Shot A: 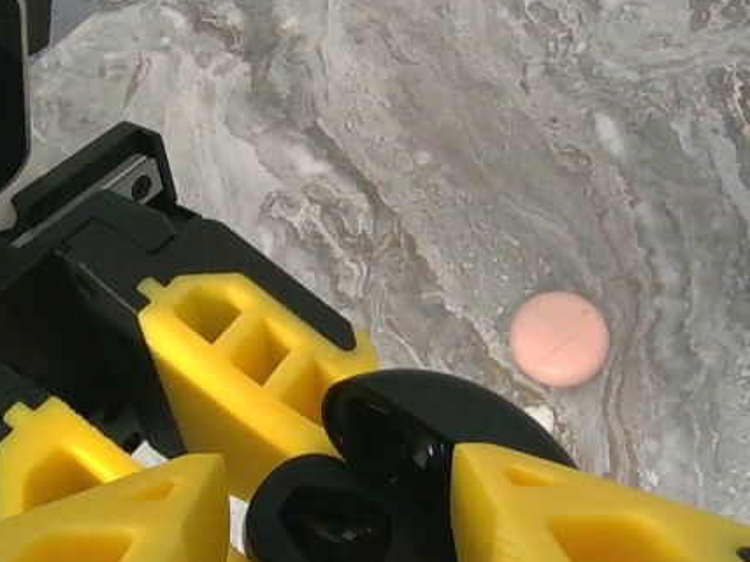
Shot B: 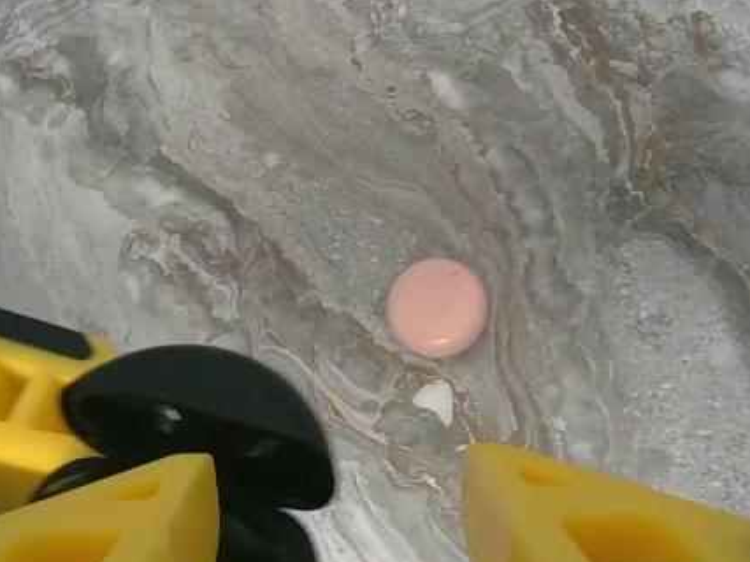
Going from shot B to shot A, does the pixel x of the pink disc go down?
no

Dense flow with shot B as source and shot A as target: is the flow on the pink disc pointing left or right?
right

